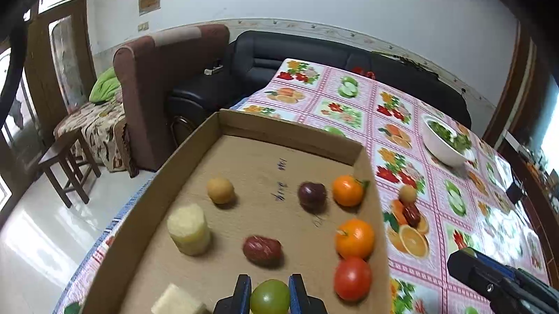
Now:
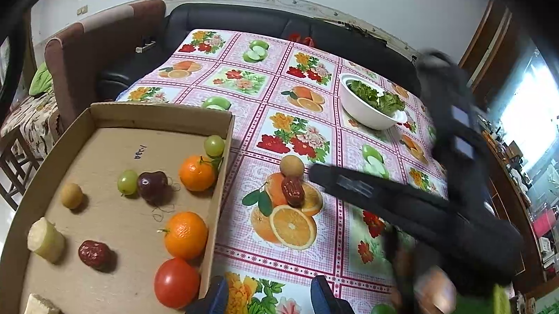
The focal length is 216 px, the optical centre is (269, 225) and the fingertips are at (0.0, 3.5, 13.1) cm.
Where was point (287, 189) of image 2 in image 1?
[410, 212]
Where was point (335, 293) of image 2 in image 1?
[444, 295]
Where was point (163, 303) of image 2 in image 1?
[344, 298]
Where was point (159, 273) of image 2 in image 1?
[340, 271]
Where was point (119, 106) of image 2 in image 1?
[252, 117]
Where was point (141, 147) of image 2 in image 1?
[281, 160]
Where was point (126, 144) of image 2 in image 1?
[259, 154]
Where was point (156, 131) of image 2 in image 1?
[286, 148]
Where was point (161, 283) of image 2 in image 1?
[343, 280]
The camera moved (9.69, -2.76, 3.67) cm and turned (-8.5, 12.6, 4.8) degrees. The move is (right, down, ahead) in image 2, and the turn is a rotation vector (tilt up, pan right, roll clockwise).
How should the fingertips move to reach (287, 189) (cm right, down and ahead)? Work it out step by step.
Same point in image 1: (410, 212)
Lens distortion: too large to triangulate
Depth by eye ≈ 21.1 cm
Right of the camera ≈ 1.9 cm
Down from the camera ≈ -3.6 cm
From the fingertips = (right, down, depth) - fingertips = (1.9, -3.6, 21.1) - (0.0, 3.5, 13.1) = (1.9, -7.1, 8.0) cm
Is that point where the fingertips would close? no
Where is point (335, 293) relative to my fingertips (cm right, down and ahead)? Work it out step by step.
Same point in image 1: (444, 295)
Lens distortion: too large to triangulate
Depth by eye ≈ 18.2 cm
Right of the camera ≈ 6.0 cm
Down from the camera ≈ 6.2 cm
From the fingertips = (right, down, depth) - fingertips = (6.0, 6.2, 18.2) - (0.0, 3.5, 13.1) = (6.0, 2.7, 5.1) cm
Is that point where the fingertips would close? no
